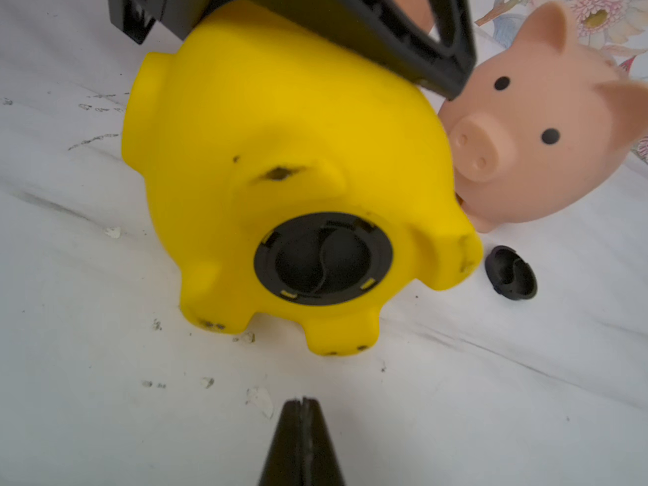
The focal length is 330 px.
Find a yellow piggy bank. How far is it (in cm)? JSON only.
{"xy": [288, 152], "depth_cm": 7.9}
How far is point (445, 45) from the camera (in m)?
0.104
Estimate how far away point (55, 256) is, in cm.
13.5
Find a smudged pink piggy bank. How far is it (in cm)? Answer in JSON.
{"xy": [548, 114], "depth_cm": 17.1}
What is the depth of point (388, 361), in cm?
16.2
